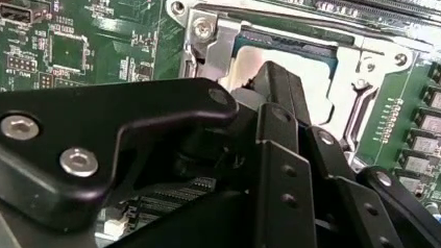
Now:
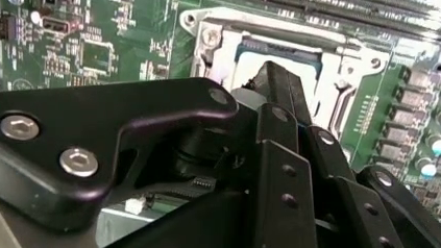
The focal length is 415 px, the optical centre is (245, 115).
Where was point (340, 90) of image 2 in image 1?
[358, 91]
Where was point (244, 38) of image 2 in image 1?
[243, 28]
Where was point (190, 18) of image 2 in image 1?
[178, 5]
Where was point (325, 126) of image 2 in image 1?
[339, 133]
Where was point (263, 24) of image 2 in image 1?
[266, 12]
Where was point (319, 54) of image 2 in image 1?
[334, 49]
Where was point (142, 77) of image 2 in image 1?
[122, 77]
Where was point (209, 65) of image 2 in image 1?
[201, 61]
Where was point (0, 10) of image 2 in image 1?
out of view
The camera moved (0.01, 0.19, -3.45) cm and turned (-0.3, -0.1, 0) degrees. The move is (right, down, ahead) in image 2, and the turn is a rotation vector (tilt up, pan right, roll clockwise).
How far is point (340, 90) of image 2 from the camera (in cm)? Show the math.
Same point in image 1: (358, 91)
Lens distortion: small
Corrected for the turn = (358, 91) rotated by (0.3, 0.1, 0) degrees = (359, 89)
Disparity in x = 359 - 340 = 19 px
Pixels from centre = 359 - 245 = 114 px
Depth = (focal length * move right - pixels from centre * move ahead) / disparity = (415 * 0.01 - 114 * (-3.45)) / 19 = (4.15 - (-393.3)) / 19 = 397.45 / 19 = 20.9 cm
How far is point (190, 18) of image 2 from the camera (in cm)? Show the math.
Same point in image 1: (178, 5)
Lens distortion: small
Corrected for the turn = (178, 5) rotated by (0.3, 0.1, 0) degrees = (179, 3)
Disparity in y = 3 - 18 = -15 px
Pixels from centre = 3 - 115 = -112 px
Depth = (focal length * move down - pixels from centre * move ahead) / disparity = (415 * 0.19 - (-112) * (-3.45)) / (-15) = (78.85 - 386.4) / (-15) = -307.55 / (-15) = 20.5 cm
